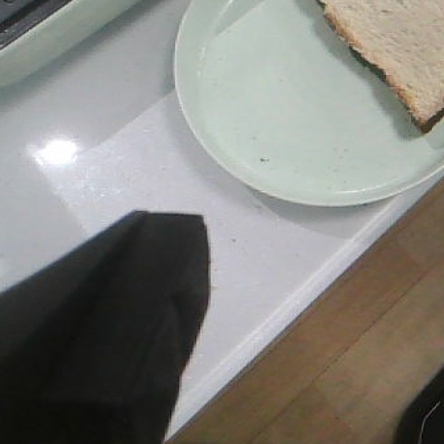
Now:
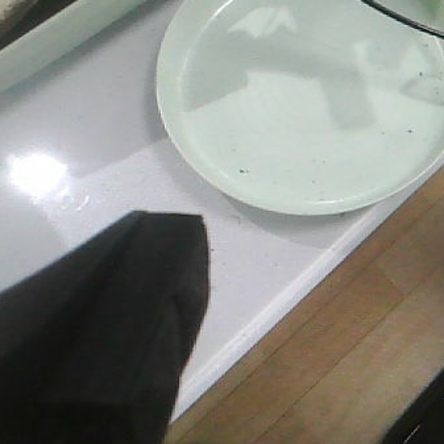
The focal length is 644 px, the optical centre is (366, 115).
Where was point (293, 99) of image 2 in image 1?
[314, 85]
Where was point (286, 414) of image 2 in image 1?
[309, 386]
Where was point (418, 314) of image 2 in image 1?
[439, 289]
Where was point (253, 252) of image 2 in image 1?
[276, 242]
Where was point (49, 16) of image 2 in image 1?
[65, 2]
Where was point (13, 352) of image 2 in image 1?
on the gripper
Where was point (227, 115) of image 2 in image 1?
[247, 101]
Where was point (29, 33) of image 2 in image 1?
[45, 20]
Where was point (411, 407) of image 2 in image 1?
[432, 381]
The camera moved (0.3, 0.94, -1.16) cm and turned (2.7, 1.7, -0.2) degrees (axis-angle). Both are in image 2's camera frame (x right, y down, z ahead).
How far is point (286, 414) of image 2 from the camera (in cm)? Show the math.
Same point in image 1: (309, 386)
Lens distortion: small
With the camera's turn undone = (309, 386) rotated by (-2.7, -1.7, 0.2) degrees = (287, 423)
Parallax in y = 423 - 414 = 9 px, too small to triangulate
Estimated depth ~ 102.4 cm
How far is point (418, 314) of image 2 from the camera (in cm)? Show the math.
Same point in image 1: (439, 289)
Lens distortion: small
With the camera's turn undone = (439, 289) rotated by (-2.7, -1.7, 0.2) degrees = (420, 322)
Parallax in y = 322 - 314 = 8 px, too small to triangulate
Estimated depth ~ 108.9 cm
